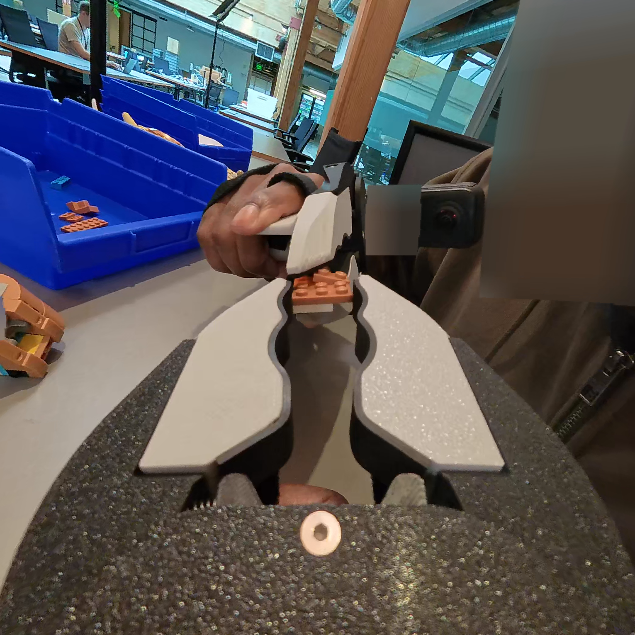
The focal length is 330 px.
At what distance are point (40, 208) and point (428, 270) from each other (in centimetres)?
35.2

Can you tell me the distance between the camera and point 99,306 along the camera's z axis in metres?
0.276

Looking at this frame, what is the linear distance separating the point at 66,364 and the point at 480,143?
95.7cm

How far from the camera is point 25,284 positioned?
0.886 ft

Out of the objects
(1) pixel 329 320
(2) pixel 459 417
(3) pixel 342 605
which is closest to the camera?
(3) pixel 342 605

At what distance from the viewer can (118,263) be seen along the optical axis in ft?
1.013

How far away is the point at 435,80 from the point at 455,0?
3.690 feet

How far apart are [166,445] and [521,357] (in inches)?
9.35

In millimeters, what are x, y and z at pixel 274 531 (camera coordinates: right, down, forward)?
(-6, 32, 51)

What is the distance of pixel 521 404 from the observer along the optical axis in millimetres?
75

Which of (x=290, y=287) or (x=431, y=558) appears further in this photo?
(x=290, y=287)

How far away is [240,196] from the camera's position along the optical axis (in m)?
0.230

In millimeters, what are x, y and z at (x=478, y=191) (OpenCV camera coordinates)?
(108, -85, 218)

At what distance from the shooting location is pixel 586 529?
2.13 inches

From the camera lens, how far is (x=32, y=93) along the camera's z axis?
418 millimetres

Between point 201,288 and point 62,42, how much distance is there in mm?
5594

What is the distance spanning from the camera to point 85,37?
3.979 meters

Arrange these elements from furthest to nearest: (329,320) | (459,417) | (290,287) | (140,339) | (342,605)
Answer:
(140,339), (329,320), (290,287), (459,417), (342,605)

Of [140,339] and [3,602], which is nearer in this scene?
[3,602]

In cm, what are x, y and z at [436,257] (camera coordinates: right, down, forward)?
(13.3, -6.9, 36.8)

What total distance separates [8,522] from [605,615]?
20.2 cm

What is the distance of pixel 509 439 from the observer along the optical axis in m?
0.068

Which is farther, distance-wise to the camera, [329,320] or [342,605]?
[329,320]
